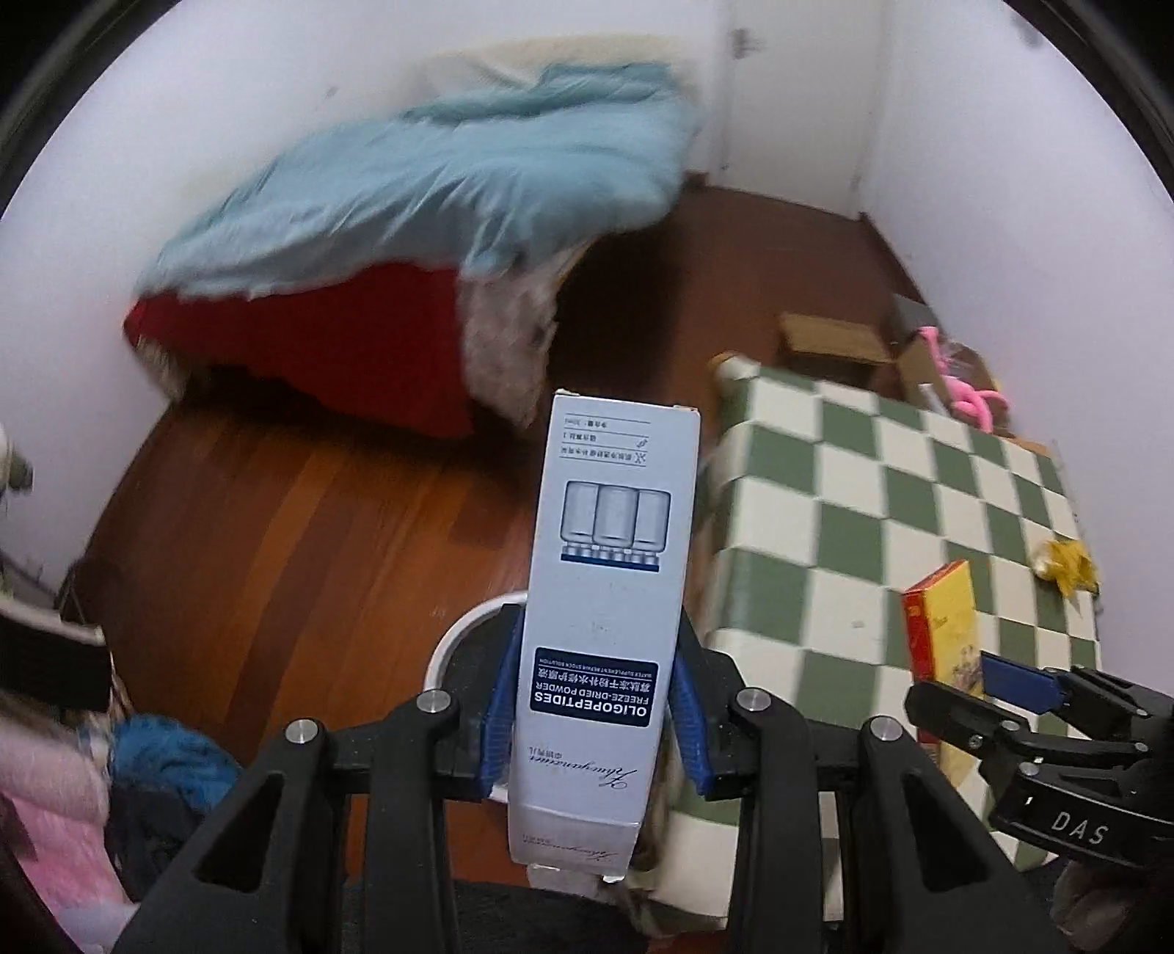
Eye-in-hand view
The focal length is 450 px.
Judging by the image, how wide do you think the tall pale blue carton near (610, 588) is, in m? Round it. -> Roughly 0.03 meters.
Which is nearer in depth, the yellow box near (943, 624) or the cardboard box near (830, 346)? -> The yellow box.
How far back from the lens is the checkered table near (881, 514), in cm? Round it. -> Roughly 39 centimeters.
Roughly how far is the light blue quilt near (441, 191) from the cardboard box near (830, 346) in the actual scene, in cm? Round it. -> Roughly 85 centimeters.
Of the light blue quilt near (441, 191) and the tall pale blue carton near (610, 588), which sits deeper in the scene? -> The light blue quilt.
